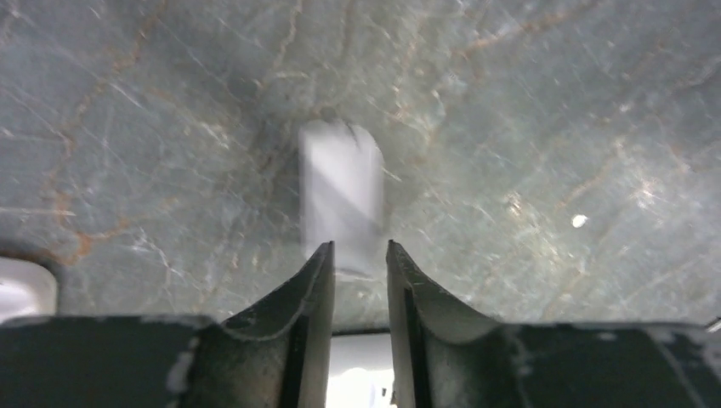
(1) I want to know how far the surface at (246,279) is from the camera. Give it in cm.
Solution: approx. 15.6 cm
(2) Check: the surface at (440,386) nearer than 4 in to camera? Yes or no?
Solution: yes
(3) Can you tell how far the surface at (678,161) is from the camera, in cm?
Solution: approx. 17.5 cm
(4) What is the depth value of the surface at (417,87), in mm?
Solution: approx. 135 mm
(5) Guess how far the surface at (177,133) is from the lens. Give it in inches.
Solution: approx. 4.9 in
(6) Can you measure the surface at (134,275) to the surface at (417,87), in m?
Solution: approx. 0.133 m
